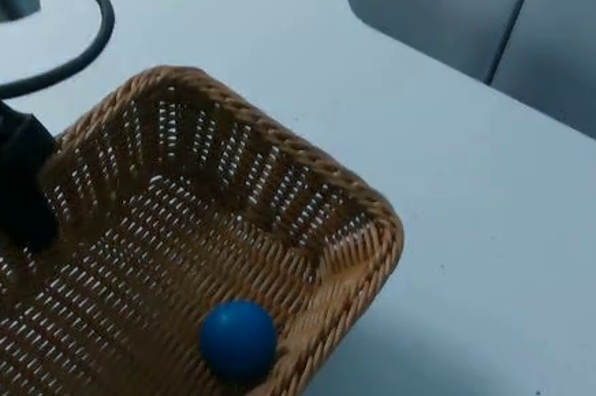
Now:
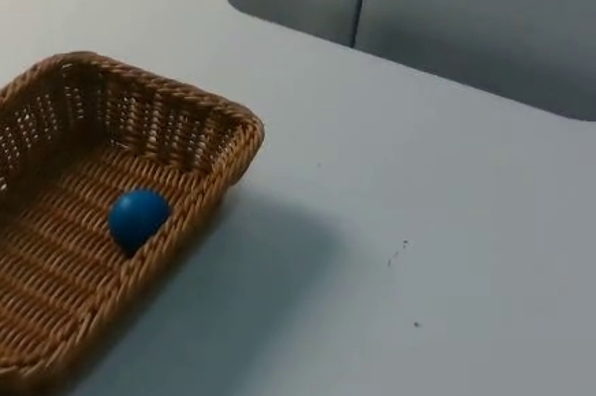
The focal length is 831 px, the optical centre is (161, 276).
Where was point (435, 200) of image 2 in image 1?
[578, 330]
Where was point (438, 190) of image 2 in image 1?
[583, 315]
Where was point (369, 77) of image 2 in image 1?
[514, 134]
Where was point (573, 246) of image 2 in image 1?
out of view
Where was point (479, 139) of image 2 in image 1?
out of view
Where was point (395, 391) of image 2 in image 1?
out of view
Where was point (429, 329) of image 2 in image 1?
out of view
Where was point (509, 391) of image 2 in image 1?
out of view
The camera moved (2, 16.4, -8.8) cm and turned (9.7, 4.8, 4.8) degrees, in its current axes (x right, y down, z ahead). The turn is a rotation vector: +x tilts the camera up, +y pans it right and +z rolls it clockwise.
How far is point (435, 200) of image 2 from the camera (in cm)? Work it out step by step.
In image 1: (578, 330)
Lens distortion: small
With the camera's turn undone = (578, 330) rotated by (-9.7, -4.8, -4.8) degrees = (511, 437)
Parallax in y = 437 - 200 = 237 px
Pixels from centre = 437 - 276 = 161 px
Depth = (focal length · move down - pixels from centre · move ahead) / parallax = (831 · 16.4 - 161 · (-8.8)) / 237 = (13628.4 - (-1416.8)) / 237 = 15045.2 / 237 = 63.5 cm
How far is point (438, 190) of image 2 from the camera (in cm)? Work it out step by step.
In image 1: (583, 315)
Lens distortion: small
With the camera's turn undone = (583, 315) rotated by (-9.7, -4.8, -4.8) degrees = (513, 422)
Parallax in y = 422 - 190 = 232 px
Pixels from centre = 422 - 276 = 146 px
Depth = (focal length · move down - pixels from centre · move ahead) / parallax = (831 · 16.4 - 146 · (-8.8)) / 232 = (13628.4 - (-1284.8)) / 232 = 14913.2 / 232 = 64.3 cm
